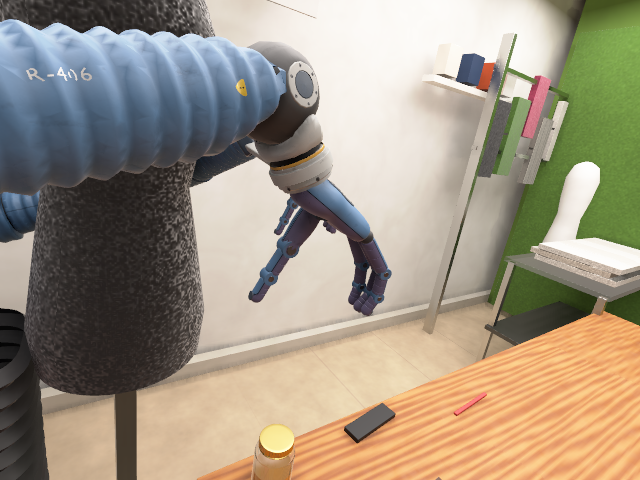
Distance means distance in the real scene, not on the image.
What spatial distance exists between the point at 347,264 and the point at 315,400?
0.973 metres

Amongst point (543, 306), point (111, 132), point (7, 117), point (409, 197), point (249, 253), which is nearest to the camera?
point (7, 117)

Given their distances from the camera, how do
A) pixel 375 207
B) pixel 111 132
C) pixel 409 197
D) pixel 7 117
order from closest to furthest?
1. pixel 7 117
2. pixel 111 132
3. pixel 375 207
4. pixel 409 197

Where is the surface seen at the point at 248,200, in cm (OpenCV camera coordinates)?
(-41.0, -22.7, 200.8)

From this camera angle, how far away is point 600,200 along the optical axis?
2863 mm

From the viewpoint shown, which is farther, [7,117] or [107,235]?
[107,235]

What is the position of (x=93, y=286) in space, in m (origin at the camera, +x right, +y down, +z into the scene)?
(-0.433, 0.089, 0.670)

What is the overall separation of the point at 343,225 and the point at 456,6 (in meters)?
2.698

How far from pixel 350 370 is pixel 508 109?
220.1 cm

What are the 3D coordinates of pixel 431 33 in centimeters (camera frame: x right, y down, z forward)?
(74.3, -137.6, 233.1)

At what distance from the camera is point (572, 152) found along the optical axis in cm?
301.0

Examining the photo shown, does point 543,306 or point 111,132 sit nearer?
point 111,132

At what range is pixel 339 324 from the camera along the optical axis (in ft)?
8.904

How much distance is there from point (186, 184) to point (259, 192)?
1268 mm

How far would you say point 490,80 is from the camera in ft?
8.227

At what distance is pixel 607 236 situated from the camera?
2835mm

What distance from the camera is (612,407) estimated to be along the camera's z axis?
1185 mm

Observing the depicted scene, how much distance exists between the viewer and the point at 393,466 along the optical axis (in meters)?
0.840

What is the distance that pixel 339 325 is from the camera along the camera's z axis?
2700mm

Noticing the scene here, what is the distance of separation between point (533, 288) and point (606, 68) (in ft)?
6.304

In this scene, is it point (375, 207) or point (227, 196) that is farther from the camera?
point (375, 207)

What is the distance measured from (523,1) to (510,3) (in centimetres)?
16.9

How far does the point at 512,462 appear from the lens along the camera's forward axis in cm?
90.5
